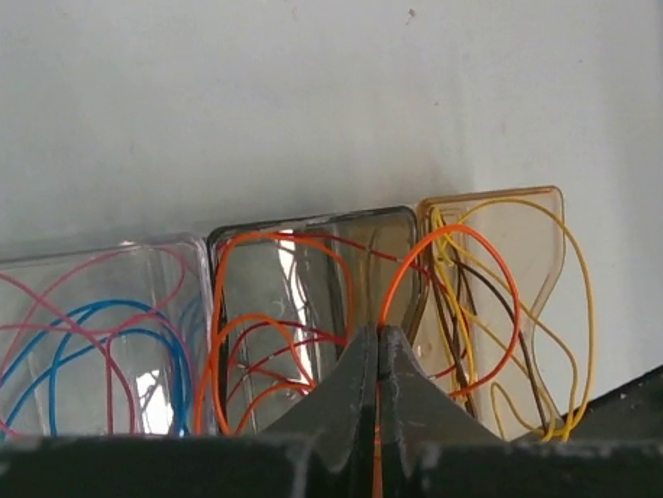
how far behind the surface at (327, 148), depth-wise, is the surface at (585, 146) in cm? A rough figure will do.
8 cm

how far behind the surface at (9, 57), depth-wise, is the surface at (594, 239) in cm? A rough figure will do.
14 cm

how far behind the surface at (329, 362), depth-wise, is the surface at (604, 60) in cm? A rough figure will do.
8 cm

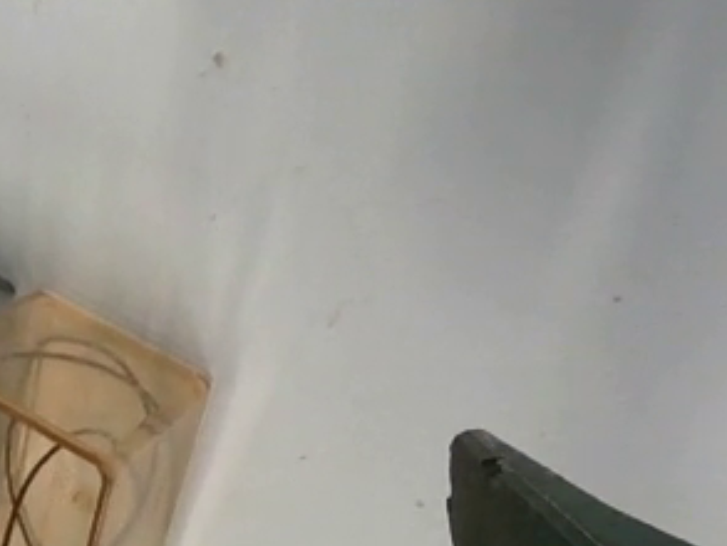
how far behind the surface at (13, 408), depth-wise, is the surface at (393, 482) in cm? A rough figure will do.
4 cm

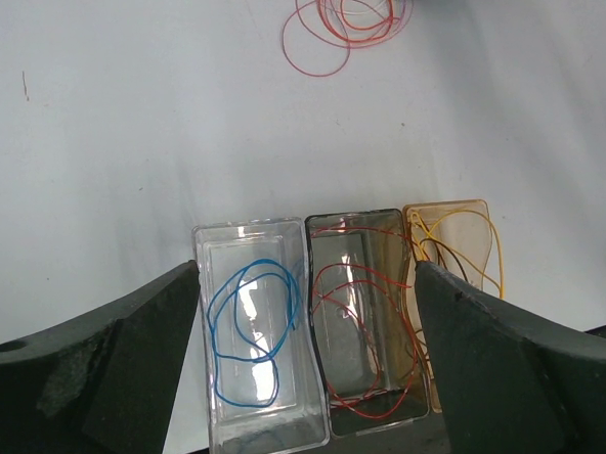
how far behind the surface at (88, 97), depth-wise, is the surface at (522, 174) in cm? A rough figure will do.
9 cm

